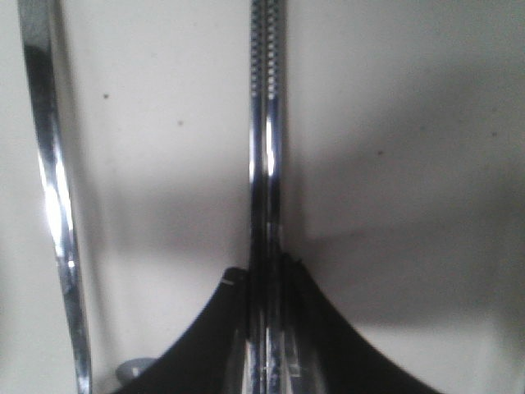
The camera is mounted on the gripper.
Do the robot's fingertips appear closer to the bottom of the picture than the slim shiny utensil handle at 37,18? Yes.
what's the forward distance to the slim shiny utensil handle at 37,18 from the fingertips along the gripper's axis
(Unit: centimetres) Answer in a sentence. Looking down the gripper's axis, the fingertips are behind the slim shiny utensil handle at 37,18 by 1.5 cm.
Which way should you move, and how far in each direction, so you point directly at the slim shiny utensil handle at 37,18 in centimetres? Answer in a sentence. In the plane perpendicular to the gripper's axis, the tool must move to align with the slim shiny utensil handle at 37,18 by 6.1 cm to the left and 7.5 cm up.
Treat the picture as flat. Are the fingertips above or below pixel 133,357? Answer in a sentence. In the picture, the fingertips are above pixel 133,357.
